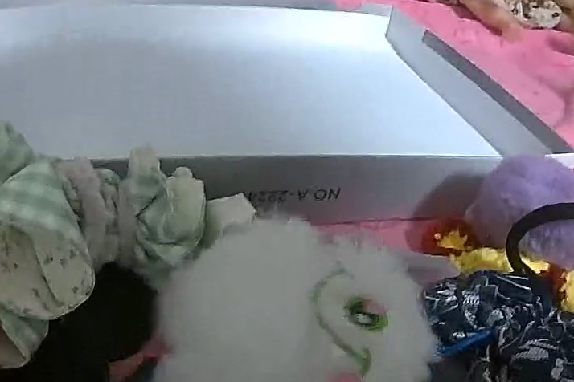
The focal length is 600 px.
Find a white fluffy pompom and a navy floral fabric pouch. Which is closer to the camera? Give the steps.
White fluffy pompom: at (289, 355), depth ≈ 13.4 cm
Navy floral fabric pouch: at (530, 347), depth ≈ 16.8 cm
Compare the depths: 13.4 < 16.8
Answer: white fluffy pompom
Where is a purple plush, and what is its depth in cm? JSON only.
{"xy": [518, 193], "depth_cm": 20.8}
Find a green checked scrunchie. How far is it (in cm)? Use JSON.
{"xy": [31, 219], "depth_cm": 13.9}
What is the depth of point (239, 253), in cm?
15.5
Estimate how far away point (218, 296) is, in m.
0.145
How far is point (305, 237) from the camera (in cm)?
16.3
